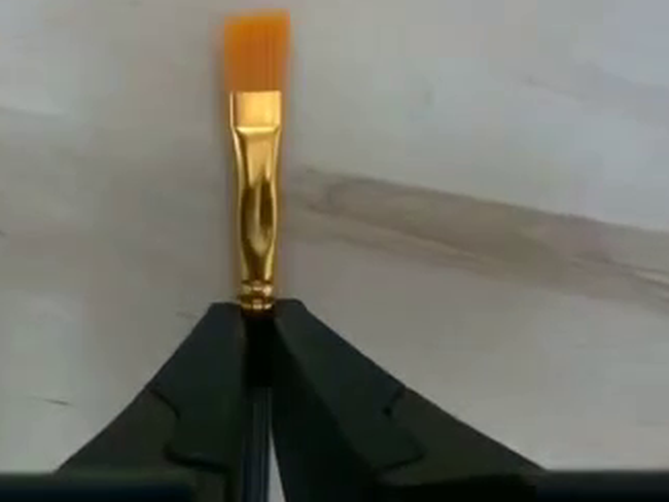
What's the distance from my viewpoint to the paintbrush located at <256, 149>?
9 centimeters
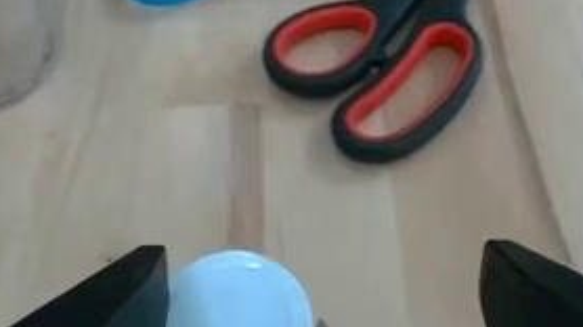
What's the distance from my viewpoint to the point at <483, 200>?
23 centimeters
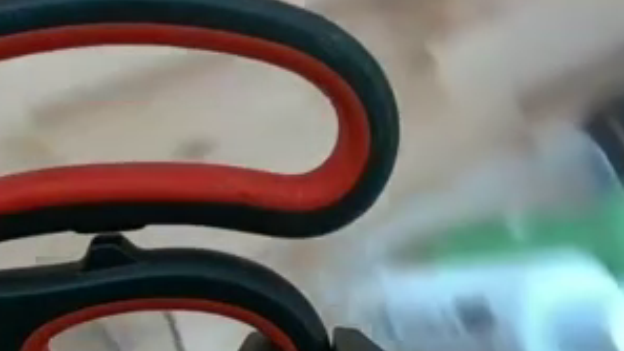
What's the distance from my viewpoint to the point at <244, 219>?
10 centimeters
